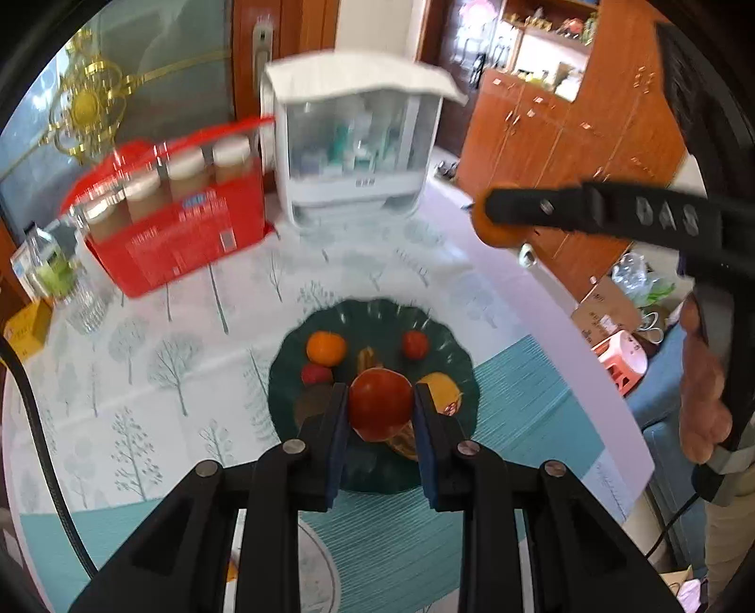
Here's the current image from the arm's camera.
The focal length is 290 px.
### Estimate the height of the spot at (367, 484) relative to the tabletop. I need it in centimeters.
2.5

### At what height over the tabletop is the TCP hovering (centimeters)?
19.9

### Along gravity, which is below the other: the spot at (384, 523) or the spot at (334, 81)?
spot at (384, 523)

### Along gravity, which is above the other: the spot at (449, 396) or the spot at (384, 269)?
spot at (449, 396)

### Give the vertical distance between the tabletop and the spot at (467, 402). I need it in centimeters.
2.4

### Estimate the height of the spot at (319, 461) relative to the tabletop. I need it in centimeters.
23.6

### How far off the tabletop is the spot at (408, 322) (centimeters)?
1.9

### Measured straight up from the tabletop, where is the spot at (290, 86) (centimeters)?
26.3

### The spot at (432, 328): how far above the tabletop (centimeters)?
2.3

